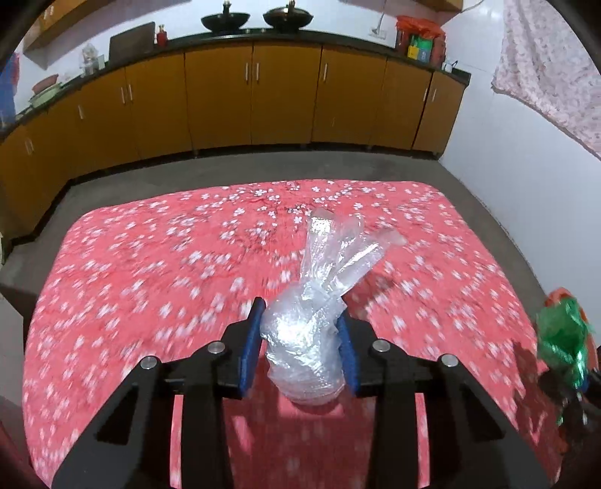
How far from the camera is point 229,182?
1125 mm

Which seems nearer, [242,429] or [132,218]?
[242,429]

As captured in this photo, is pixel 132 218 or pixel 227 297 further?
pixel 132 218

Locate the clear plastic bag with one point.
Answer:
(304,339)

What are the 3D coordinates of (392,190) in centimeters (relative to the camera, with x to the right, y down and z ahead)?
(12.0, -7.0, 28.0)

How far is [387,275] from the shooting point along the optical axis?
0.183 m

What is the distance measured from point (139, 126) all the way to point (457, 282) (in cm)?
158.3

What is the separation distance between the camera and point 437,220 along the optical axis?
0.813 ft

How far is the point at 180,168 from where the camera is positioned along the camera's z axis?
1.216m

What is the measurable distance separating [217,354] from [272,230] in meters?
0.151

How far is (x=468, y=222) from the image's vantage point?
1.092m

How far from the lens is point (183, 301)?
0.151 meters

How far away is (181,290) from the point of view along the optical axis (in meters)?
0.157

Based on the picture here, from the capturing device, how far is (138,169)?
1203mm

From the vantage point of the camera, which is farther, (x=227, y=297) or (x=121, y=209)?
(x=121, y=209)

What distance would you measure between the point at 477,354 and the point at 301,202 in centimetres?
22.6

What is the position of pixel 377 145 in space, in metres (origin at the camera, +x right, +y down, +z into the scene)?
(0.546, -0.705, 1.470)

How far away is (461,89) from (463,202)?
891 millimetres

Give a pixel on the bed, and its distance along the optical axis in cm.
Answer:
(150, 282), 16.0 cm
